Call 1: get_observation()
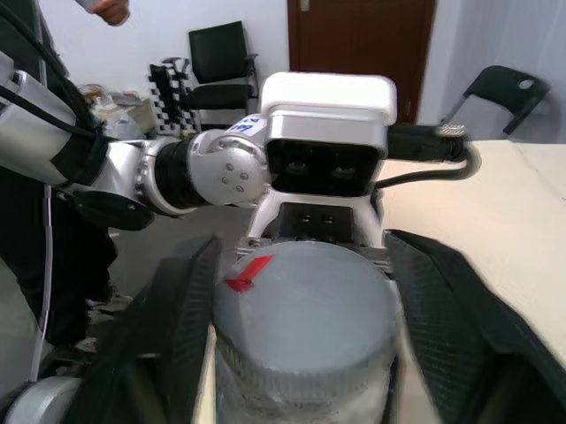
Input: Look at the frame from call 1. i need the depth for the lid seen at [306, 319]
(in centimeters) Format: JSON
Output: {"result_cm": 8.1}
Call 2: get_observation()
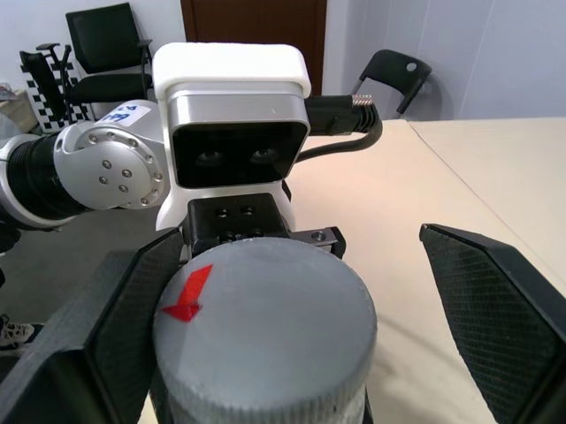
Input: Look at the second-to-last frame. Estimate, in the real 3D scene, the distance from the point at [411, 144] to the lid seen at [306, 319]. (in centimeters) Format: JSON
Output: {"result_cm": 9.4}
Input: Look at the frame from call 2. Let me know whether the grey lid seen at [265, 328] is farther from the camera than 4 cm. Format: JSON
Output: {"result": true}
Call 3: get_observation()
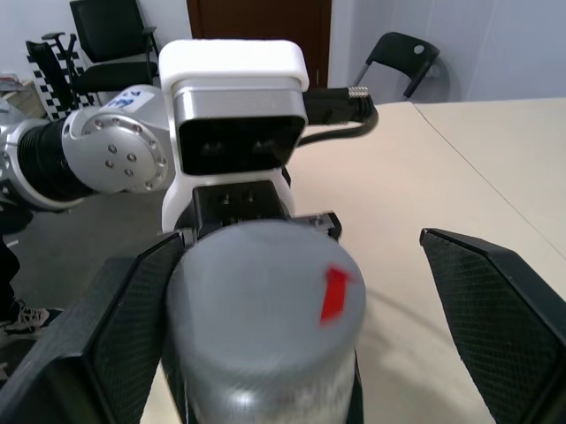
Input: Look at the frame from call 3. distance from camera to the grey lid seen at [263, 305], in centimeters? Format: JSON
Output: {"result_cm": 7.5}
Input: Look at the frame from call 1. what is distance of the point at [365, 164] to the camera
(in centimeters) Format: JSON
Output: {"result_cm": 13.0}
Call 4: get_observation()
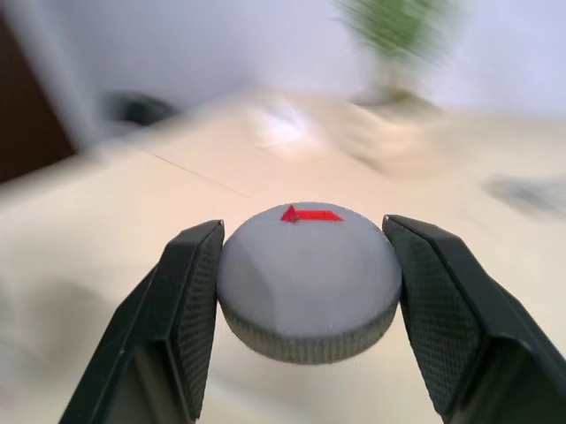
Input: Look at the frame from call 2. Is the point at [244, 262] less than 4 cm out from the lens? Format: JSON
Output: {"result": false}
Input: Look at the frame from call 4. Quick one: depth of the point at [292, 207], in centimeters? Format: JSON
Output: {"result_cm": 10.3}
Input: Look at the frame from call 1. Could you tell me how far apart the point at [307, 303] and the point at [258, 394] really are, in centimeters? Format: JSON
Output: {"result_cm": 2.3}
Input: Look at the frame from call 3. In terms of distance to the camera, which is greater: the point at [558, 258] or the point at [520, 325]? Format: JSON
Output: {"result": "point at [558, 258]"}
